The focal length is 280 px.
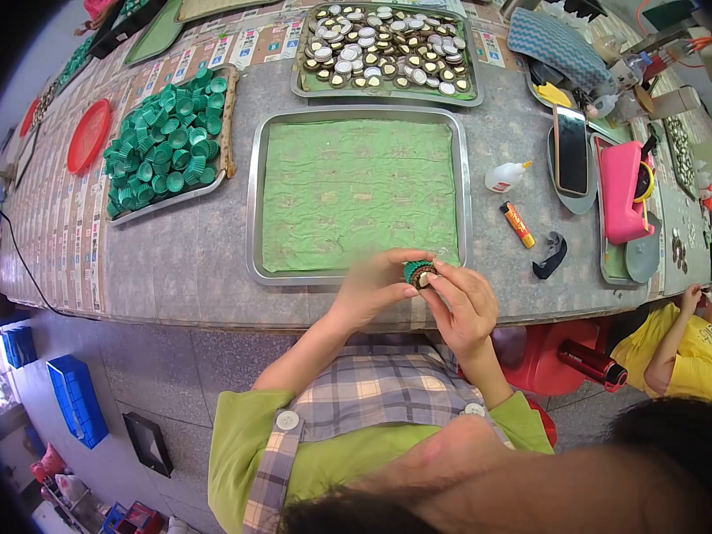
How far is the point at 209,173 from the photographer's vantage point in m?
0.359

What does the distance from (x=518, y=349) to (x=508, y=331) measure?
0.126m

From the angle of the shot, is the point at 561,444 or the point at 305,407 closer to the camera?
the point at 305,407

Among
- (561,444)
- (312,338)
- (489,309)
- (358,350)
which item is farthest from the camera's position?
(561,444)

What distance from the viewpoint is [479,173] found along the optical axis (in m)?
0.371

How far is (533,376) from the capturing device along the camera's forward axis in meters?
0.659

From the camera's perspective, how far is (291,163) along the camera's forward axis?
38.0 centimetres

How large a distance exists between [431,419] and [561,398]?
1.378 m

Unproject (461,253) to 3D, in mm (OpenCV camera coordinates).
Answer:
(146, -19, 361)

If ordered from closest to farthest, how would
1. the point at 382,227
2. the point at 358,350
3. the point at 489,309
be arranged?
the point at 489,309 → the point at 382,227 → the point at 358,350

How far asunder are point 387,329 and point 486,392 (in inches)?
6.64

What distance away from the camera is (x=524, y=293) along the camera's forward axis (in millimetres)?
367

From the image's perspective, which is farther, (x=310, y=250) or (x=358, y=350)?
(x=358, y=350)

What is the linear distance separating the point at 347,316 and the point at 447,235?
7.23 inches

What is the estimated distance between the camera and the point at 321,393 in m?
0.283

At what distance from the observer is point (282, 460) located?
0.635ft

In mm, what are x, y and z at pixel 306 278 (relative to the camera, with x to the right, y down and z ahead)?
(-68, 16, 376)

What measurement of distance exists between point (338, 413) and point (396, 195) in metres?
0.291

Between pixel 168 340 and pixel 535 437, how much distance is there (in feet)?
5.048

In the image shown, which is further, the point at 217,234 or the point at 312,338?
the point at 217,234

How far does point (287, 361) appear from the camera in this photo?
341mm

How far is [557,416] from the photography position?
1.014m

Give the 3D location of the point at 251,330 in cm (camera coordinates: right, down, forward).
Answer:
(-16.4, 9.7, 39.9)
